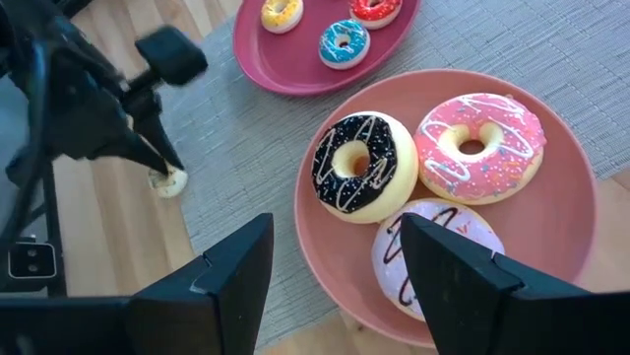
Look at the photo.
(1) Distance, please: fingertips to the chocolate at (363, 167). (in centimeters) Spell it out.
Solution: Thirteen centimetres
